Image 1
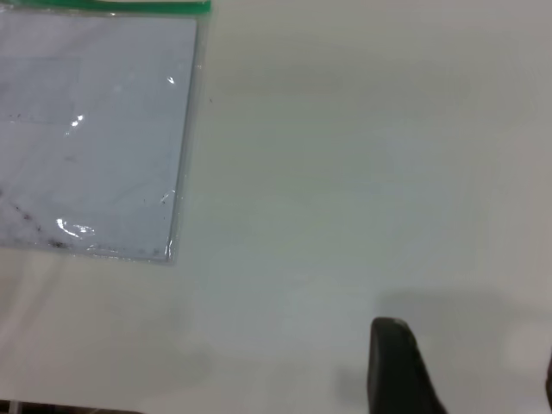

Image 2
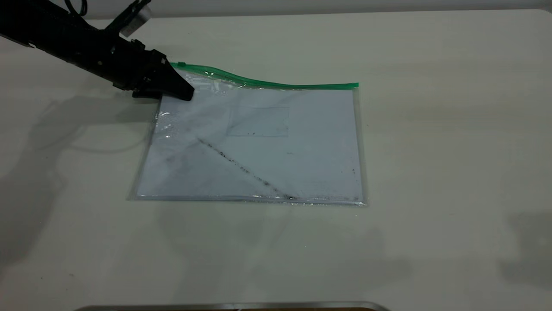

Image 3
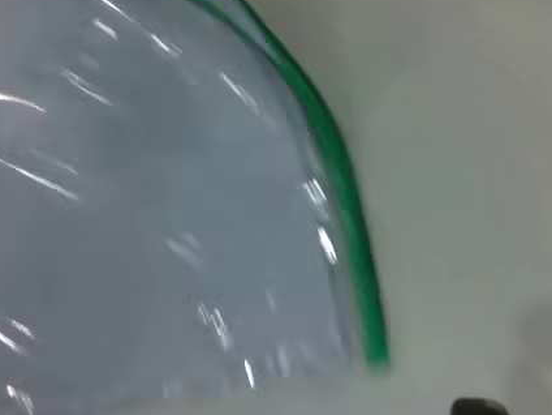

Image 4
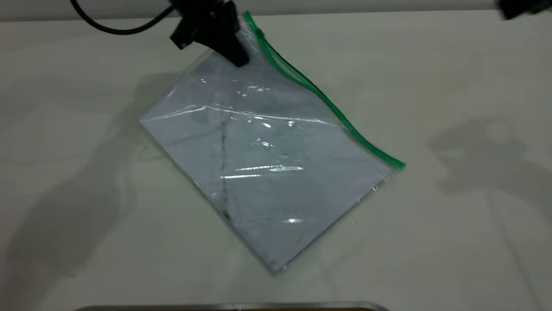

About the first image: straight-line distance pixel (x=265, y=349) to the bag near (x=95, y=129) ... 0.248 m.
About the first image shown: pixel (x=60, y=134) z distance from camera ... 0.483 m.
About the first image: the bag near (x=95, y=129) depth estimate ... 0.480 m.
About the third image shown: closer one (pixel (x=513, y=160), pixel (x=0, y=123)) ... Pixel (x=513, y=160).
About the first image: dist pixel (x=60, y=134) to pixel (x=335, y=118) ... 0.250 m.
